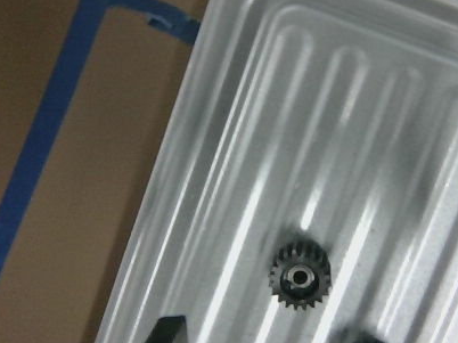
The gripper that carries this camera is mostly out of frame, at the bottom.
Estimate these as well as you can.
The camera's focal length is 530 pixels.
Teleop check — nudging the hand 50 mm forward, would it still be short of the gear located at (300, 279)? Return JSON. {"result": false}
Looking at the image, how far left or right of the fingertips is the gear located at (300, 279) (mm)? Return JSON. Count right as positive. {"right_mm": -14}
